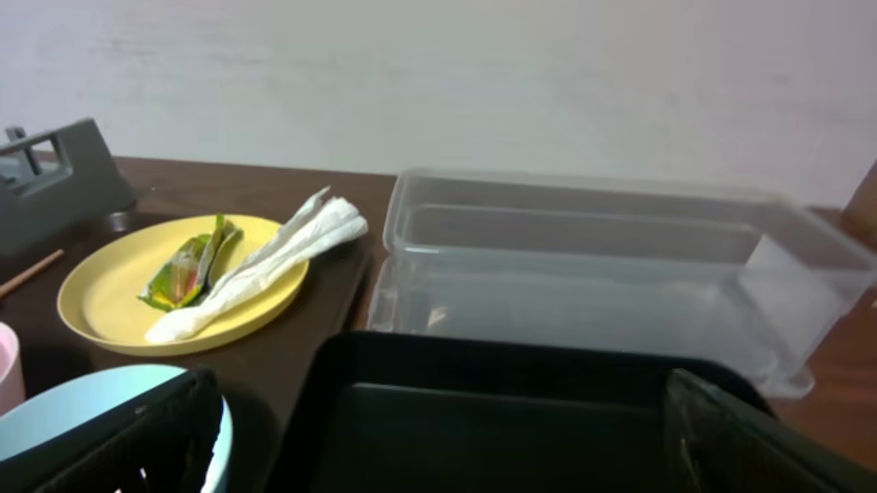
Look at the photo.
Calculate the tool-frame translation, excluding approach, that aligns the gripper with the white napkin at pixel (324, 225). left 4.0in, down 3.1in
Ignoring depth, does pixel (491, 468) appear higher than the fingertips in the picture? no
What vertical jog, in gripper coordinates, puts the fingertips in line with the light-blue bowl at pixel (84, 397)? down 3.9in
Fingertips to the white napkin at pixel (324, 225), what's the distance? 12.7in
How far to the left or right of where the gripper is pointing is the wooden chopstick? left 13.6in
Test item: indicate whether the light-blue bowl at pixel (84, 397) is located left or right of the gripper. left
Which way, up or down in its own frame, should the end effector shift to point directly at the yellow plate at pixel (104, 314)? down
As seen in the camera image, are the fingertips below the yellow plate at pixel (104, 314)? yes
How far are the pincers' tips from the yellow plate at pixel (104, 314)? 13.7in
